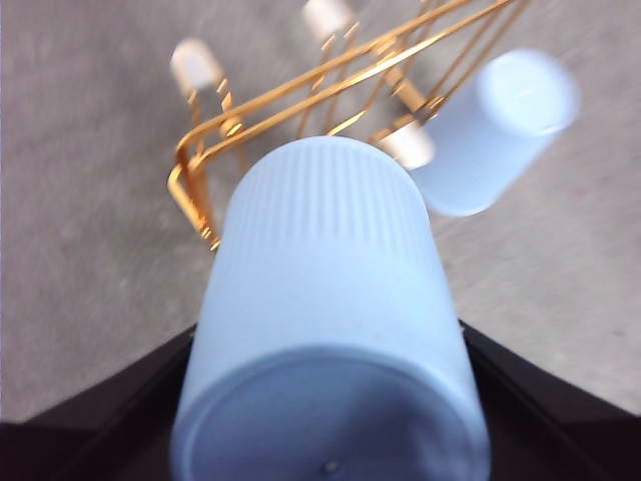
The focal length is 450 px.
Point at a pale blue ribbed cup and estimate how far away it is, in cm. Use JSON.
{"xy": [495, 125], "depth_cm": 27.1}
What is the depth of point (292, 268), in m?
0.089
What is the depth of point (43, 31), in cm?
38.5
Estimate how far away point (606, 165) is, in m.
0.449
